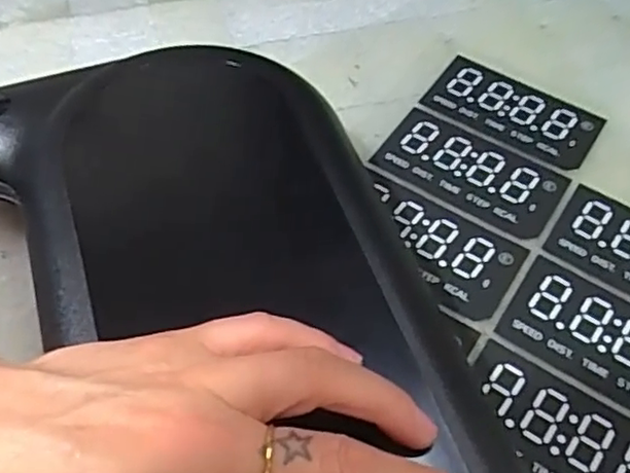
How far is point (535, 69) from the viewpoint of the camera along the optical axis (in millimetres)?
393

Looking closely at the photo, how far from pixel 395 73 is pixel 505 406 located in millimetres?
201

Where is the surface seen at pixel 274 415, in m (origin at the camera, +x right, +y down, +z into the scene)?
(-0.011, 0.050, 0.184)

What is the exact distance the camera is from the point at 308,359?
0.616 feet

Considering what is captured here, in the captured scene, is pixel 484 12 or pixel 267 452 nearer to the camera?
pixel 267 452

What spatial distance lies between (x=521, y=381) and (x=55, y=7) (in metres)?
0.35

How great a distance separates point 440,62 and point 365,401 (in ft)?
0.84

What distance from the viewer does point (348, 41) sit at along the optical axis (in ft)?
1.31

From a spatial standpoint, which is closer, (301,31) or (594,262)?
(594,262)

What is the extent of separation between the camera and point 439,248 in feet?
1.02

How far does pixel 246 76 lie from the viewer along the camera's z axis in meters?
0.30

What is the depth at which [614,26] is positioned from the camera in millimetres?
417

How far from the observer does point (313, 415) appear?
0.619 feet

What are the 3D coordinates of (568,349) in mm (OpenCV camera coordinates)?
(109, 48, 282)

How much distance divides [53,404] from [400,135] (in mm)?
232

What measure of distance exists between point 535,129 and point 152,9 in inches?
9.48

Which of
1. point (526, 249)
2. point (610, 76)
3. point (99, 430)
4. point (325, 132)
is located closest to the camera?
point (99, 430)

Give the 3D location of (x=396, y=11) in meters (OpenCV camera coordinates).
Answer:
(0.052, -0.142, 0.417)

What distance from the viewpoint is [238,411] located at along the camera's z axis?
180 mm

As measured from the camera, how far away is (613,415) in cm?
26.5

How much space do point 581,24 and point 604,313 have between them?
212mm

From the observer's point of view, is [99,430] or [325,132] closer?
[99,430]

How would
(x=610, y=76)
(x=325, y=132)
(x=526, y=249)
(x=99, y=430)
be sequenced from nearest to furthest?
(x=99, y=430) → (x=325, y=132) → (x=526, y=249) → (x=610, y=76)
